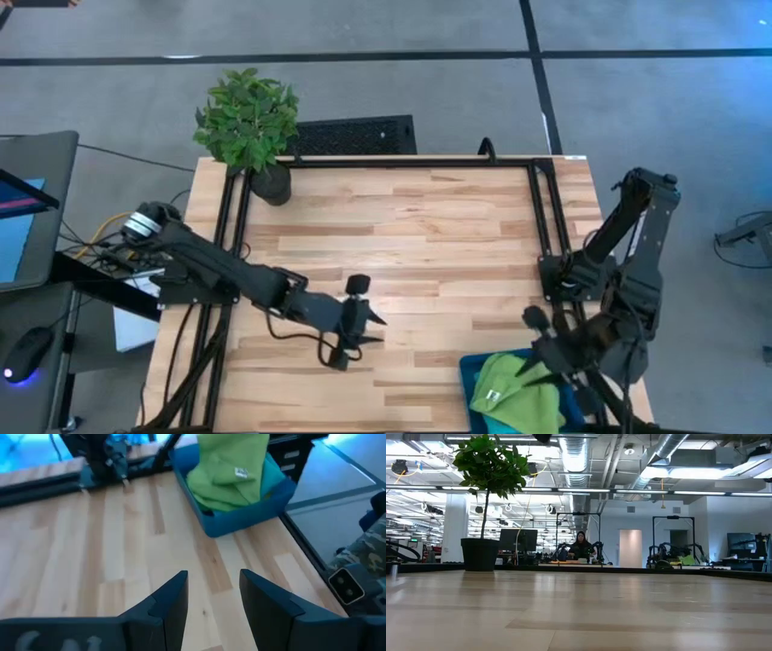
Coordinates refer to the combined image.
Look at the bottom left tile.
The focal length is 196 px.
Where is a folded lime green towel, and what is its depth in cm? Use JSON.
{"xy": [229, 467], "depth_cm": 35.9}
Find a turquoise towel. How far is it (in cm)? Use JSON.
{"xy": [274, 475], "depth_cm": 36.9}
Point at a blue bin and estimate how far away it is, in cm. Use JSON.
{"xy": [253, 515], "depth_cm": 36.3}
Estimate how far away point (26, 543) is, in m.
0.42
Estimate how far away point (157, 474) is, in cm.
52.9
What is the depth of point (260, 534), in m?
0.38
